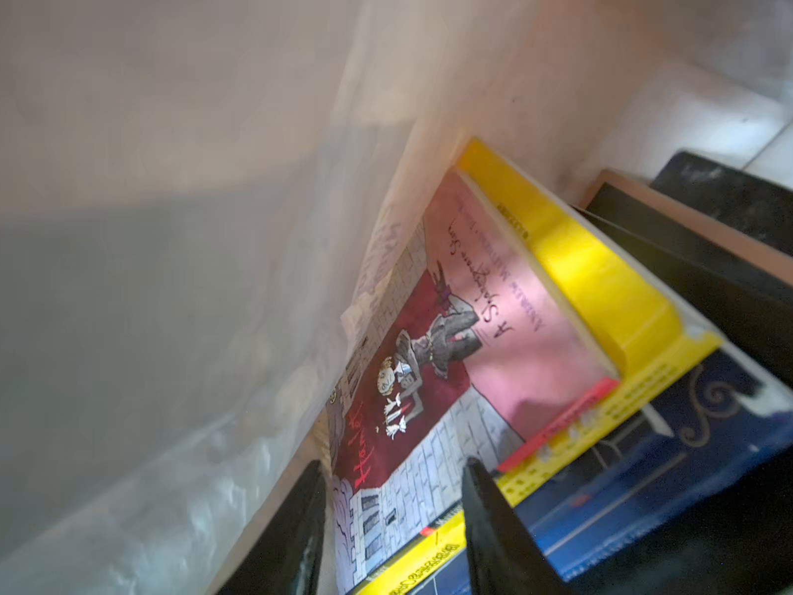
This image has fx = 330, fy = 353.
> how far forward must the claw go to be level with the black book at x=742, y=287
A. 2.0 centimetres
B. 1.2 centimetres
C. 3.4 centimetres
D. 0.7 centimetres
C.
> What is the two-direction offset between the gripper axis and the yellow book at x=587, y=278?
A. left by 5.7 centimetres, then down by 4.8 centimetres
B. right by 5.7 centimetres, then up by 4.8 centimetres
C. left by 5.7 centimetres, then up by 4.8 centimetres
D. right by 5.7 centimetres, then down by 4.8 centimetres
B.
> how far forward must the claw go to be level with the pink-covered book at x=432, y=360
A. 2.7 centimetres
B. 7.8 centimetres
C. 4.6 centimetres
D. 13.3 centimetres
C.
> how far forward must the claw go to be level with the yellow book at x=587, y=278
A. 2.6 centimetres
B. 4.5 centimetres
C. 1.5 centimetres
A.
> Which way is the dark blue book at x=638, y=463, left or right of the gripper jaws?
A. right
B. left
A.
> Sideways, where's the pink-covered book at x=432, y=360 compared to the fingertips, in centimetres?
right by 1.7 centimetres
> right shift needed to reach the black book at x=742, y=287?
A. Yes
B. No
A.
